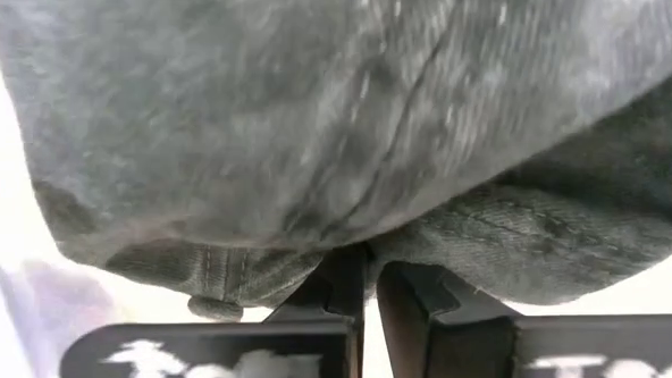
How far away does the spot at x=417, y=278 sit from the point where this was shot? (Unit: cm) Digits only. 7.3
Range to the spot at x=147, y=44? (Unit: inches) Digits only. 2.9
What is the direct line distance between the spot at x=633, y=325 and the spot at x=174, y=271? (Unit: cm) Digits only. 10.9
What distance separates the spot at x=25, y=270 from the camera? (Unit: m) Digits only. 0.250
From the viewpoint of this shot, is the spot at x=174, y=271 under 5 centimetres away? no
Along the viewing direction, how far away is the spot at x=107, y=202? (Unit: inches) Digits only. 3.3
